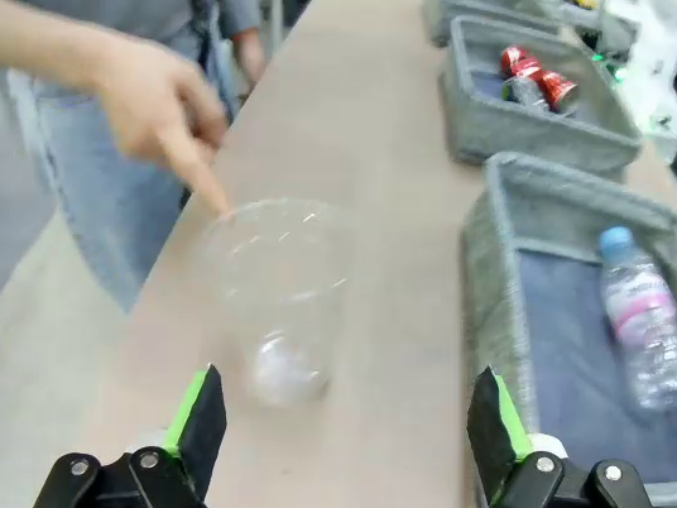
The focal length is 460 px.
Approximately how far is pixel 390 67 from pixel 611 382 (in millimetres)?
518

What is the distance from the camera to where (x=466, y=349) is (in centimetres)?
32.5

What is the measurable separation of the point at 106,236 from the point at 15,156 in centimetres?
193.1

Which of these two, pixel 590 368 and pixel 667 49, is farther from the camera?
pixel 667 49

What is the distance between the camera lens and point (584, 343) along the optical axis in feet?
1.07

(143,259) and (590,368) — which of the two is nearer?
(590,368)

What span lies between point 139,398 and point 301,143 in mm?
317

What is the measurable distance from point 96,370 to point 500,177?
1284 mm

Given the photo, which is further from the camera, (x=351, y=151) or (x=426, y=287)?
(x=351, y=151)

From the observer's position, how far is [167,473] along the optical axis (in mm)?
87

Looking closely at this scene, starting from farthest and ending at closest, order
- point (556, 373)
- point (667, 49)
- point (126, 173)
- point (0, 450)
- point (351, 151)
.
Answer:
point (0, 450) > point (667, 49) > point (126, 173) > point (351, 151) > point (556, 373)

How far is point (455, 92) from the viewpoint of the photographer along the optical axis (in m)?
0.50

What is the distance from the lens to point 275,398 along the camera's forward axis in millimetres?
292

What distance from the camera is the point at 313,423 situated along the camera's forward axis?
282mm

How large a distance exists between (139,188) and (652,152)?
734 millimetres

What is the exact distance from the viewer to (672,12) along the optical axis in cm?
66.7

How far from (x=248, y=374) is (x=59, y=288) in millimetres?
1432

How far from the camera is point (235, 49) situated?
72.2cm

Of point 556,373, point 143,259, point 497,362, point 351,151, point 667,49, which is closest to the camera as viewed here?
point 497,362

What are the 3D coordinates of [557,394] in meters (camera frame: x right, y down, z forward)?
(0.159, 0.100, 0.295)

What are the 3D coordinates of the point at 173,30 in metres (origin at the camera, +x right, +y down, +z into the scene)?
(-0.190, -0.263, 0.469)

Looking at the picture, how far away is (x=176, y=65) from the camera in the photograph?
0.32 m

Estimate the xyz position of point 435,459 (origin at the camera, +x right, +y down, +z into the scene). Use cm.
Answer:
(6.3, 13.1, 26.9)
